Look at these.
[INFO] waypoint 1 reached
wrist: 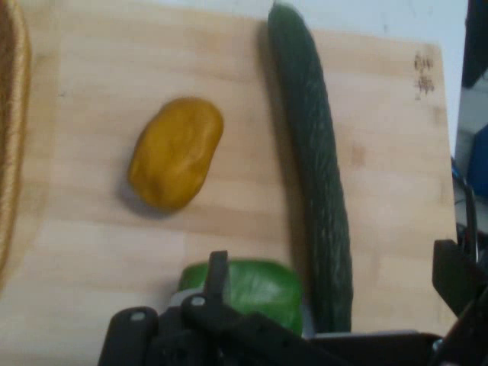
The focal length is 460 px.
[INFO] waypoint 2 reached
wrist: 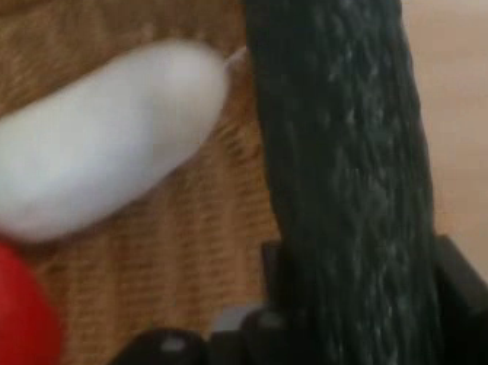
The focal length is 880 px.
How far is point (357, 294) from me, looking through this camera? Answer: Relative to the camera, point (357, 294) sits at a depth of 14.8 centimeters.
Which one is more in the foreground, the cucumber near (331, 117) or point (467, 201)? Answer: In this photo, of the cucumber near (331, 117) and point (467, 201), the one closer to the camera is the cucumber near (331, 117).
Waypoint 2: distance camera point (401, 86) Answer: In camera coordinates, point (401, 86) has a depth of 15.2 centimeters.
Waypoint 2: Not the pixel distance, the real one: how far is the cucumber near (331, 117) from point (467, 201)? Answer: Point (467, 201) lies at a distance from the cucumber near (331, 117) of about 25.1 centimeters.
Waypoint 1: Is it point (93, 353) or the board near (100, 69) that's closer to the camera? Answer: Of point (93, 353) and the board near (100, 69), nearest the camera position is point (93, 353).
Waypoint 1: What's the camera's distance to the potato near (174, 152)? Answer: The photo places the potato near (174, 152) at a depth of 33.3 centimeters.
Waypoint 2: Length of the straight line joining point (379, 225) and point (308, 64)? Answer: The direct distance between point (379, 225) and point (308, 64) works out to 3.0 centimeters.
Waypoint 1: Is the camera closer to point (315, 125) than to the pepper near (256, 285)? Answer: no
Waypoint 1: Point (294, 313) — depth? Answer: The estimated depth of point (294, 313) from the camera is 31.5 centimeters.
